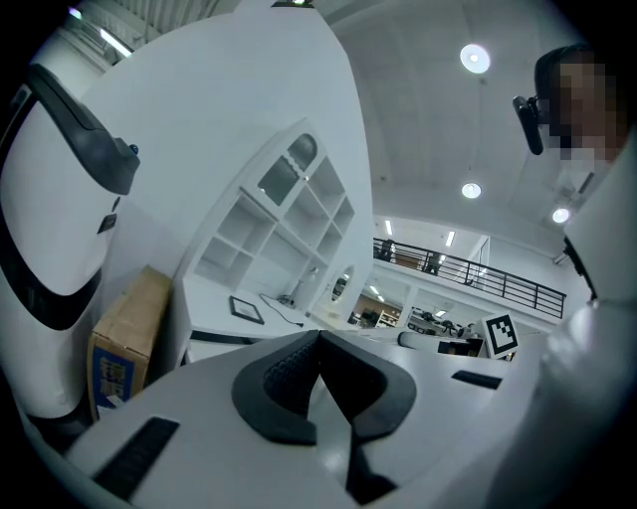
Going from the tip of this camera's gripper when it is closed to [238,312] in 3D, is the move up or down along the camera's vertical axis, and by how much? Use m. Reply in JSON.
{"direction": "down", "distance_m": 0.187}

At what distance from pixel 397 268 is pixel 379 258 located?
0.801 meters

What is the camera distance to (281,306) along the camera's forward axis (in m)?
1.144

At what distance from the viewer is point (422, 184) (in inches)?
173.26

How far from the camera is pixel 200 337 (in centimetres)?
42.8

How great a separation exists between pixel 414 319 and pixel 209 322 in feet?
15.200

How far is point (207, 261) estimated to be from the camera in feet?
2.683

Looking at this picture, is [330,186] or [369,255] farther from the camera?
[369,255]

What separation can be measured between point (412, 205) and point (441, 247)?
235.1cm

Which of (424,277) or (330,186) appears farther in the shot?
(424,277)

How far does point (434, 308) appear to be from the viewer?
4166 mm

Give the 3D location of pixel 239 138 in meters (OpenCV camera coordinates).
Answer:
(-0.494, -0.750, 0.748)

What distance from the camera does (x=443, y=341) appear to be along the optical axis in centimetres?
16.0

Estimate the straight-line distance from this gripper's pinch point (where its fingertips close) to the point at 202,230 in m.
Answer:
0.862

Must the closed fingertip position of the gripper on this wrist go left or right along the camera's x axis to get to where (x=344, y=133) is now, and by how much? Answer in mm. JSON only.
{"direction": "right", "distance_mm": 308}

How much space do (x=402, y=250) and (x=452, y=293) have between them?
2.060 m

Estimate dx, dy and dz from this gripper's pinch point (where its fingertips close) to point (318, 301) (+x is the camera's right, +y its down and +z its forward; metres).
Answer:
(0.015, 0.512, 1.697)

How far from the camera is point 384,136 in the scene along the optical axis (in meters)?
3.764

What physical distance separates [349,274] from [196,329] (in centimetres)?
212.8

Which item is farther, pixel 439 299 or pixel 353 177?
pixel 439 299

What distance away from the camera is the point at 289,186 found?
2.766 feet

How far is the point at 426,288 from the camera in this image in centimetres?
363.5

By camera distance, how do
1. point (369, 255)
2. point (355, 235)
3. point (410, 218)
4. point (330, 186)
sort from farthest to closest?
point (410, 218)
point (369, 255)
point (355, 235)
point (330, 186)

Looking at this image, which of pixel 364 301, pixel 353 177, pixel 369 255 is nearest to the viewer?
pixel 353 177

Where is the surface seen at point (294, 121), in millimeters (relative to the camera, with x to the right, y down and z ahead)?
(-185, -1088, 966)

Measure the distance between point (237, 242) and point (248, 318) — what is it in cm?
55.3

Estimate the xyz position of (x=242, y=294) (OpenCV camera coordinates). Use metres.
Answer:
(-0.475, 0.247, 0.884)
